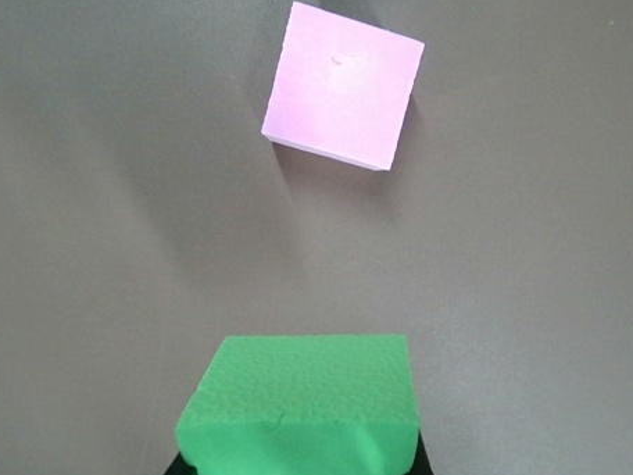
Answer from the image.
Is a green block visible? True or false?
True.
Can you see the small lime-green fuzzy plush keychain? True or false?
False.
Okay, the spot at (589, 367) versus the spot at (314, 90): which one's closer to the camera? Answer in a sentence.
The spot at (314, 90) is closest.
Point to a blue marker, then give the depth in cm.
The camera can't see the blue marker from here.
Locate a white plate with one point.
I don't see a white plate.
